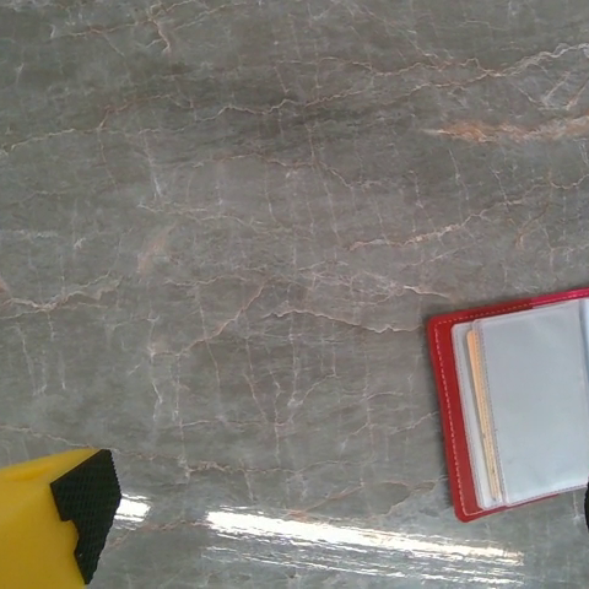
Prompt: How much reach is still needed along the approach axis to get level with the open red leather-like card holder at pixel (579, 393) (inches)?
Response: 5 in

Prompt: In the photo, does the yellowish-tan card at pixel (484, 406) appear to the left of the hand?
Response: No

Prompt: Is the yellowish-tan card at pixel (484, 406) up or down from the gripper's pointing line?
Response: Down

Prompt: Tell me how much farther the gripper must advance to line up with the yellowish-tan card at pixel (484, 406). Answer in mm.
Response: 124 mm

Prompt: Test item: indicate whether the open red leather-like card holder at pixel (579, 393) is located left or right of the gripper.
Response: Right

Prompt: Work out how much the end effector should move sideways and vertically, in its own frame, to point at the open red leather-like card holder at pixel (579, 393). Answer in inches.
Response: Right by 5 in and down by 3 in

